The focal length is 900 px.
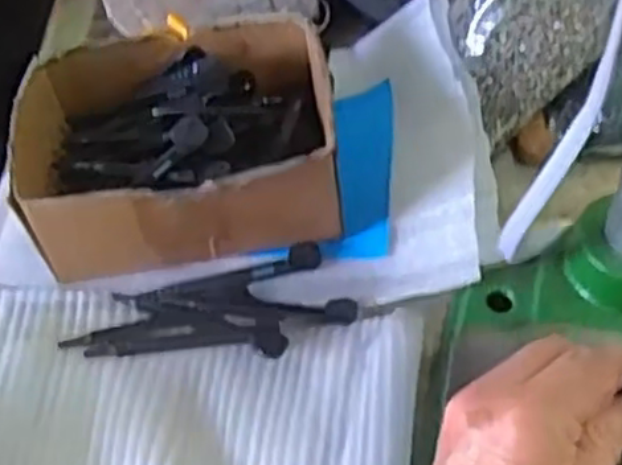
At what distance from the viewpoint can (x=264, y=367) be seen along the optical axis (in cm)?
45.0

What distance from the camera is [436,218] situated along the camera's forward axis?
473mm

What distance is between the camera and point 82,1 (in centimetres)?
65.7

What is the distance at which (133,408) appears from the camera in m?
0.442

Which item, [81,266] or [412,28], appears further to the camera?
[412,28]

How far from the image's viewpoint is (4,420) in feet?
1.446

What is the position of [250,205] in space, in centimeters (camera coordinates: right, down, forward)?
(-2.9, -1.3, 44.6)

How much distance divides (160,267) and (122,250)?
0.93 inches

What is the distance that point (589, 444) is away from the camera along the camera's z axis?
30.2 centimetres

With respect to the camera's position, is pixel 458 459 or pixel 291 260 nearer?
pixel 458 459

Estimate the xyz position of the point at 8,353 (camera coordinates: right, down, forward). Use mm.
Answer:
(-151, 61, 464)

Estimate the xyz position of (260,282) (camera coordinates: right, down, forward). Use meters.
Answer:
(-0.026, 0.026, 0.476)

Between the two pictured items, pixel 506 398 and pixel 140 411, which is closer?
pixel 506 398

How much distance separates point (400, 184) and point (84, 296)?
0.592ft

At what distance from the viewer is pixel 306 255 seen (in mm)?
479

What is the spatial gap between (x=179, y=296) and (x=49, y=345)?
69 millimetres

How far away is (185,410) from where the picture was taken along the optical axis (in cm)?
43.6

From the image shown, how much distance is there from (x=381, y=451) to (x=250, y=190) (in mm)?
136

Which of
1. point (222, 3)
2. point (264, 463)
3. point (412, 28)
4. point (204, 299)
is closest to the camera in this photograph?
point (264, 463)

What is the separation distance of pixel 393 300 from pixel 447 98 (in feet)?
0.402

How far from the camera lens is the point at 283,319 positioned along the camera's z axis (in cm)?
46.3

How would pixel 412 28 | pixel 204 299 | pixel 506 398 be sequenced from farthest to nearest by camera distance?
pixel 412 28 > pixel 204 299 > pixel 506 398

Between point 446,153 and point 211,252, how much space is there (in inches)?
5.42
